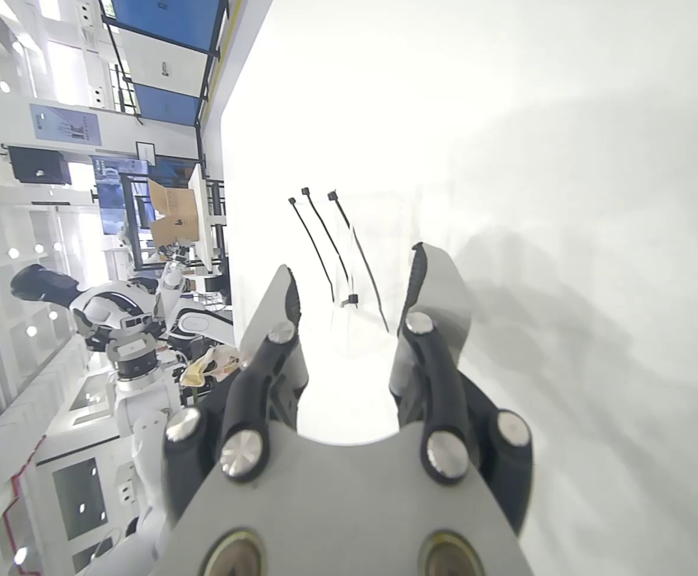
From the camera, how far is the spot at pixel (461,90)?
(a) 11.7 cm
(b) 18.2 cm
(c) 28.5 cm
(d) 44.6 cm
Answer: (a) 11.7 cm
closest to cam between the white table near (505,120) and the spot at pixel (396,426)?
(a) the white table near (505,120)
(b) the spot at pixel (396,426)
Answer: (a) the white table near (505,120)
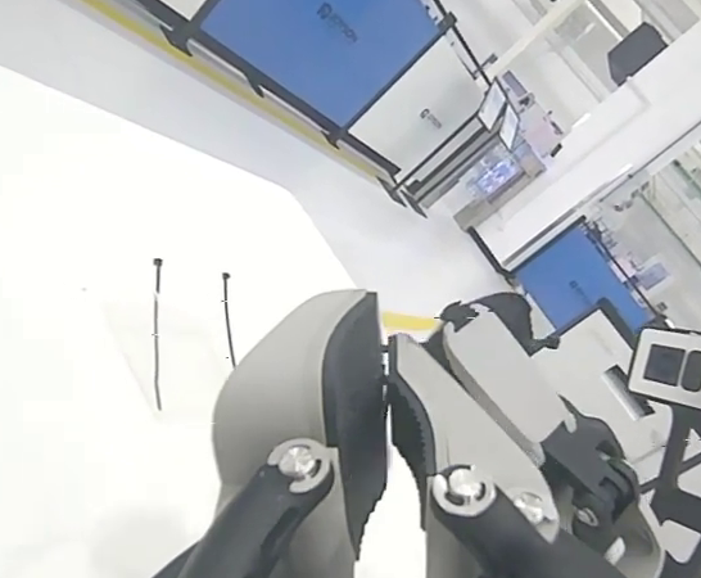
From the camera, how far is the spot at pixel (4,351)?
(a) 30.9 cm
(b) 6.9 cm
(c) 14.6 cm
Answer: (a) 30.9 cm
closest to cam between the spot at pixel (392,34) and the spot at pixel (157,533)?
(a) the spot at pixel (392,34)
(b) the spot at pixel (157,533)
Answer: (b) the spot at pixel (157,533)
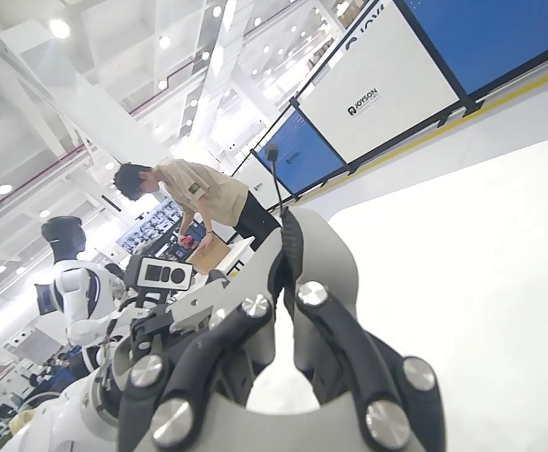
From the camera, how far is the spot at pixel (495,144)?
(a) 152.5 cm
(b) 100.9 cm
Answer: (a) 152.5 cm
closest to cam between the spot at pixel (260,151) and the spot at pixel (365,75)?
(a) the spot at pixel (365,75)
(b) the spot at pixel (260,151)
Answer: (a) the spot at pixel (365,75)
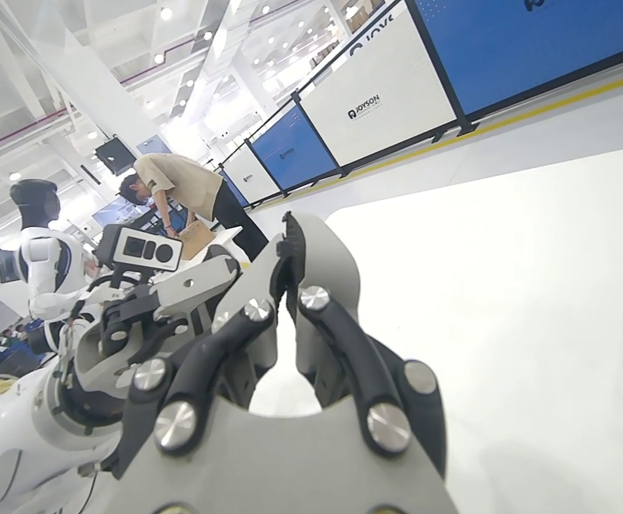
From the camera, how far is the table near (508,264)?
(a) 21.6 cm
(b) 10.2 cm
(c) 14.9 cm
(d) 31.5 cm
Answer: (d) 31.5 cm
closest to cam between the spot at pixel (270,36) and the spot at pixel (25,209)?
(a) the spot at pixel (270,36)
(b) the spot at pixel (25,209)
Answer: (b) the spot at pixel (25,209)
